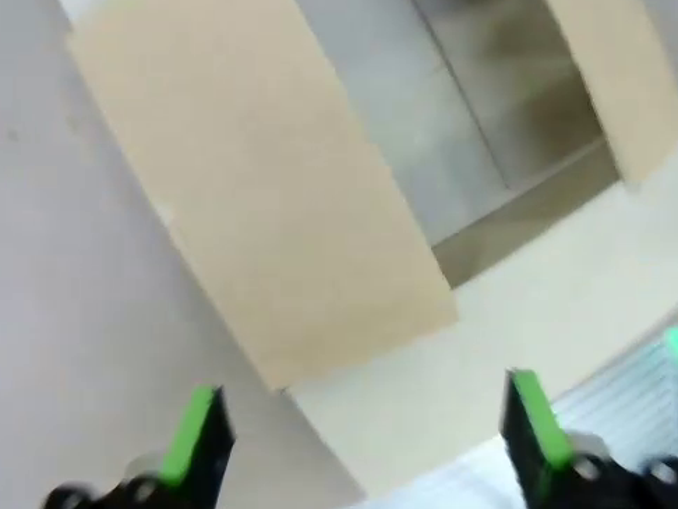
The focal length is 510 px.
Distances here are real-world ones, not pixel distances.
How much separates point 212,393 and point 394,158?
0.28 m

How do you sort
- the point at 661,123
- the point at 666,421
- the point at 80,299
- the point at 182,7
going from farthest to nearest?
the point at 666,421, the point at 80,299, the point at 661,123, the point at 182,7

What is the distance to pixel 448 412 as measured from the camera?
1.097 feet

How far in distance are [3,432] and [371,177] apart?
16.56 inches

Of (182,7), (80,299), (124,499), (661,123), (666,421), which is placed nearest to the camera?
(124,499)

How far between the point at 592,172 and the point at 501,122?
0.277 ft

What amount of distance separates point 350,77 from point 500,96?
12.4 centimetres

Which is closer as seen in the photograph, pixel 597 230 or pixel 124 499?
pixel 124 499

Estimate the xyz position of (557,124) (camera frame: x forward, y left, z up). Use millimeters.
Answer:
(396, -187, 110)

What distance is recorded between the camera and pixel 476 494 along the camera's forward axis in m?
0.63

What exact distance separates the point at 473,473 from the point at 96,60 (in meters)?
0.63

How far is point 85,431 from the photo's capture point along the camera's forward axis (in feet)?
1.30

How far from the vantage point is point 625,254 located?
32.5 cm

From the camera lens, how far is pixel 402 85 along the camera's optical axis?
37.5 cm

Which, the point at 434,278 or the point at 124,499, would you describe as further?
the point at 434,278

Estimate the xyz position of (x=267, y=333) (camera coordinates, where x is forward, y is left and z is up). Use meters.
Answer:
(0.280, 0.040, -0.045)

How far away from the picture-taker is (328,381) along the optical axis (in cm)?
30.9

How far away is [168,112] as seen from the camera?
0.24 m

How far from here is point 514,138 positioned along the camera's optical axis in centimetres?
39.3

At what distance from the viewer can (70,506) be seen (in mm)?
90

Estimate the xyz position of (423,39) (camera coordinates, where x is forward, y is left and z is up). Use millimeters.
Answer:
(371, -67, 169)

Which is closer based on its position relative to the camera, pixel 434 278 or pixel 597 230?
pixel 434 278

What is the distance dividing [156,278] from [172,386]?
94 mm
